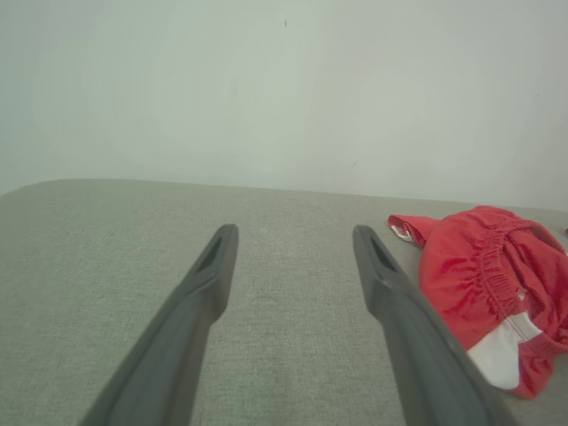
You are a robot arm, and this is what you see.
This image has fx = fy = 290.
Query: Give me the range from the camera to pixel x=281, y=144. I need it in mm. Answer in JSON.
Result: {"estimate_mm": 612}
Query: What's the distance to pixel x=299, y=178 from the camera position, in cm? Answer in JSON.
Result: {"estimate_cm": 65.1}
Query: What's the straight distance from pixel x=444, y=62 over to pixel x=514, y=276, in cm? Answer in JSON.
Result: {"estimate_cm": 50.8}
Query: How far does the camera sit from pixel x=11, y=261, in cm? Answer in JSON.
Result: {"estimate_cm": 25.4}
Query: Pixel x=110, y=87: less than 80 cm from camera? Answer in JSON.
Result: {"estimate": true}
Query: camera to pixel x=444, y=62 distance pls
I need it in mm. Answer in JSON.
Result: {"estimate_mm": 570}
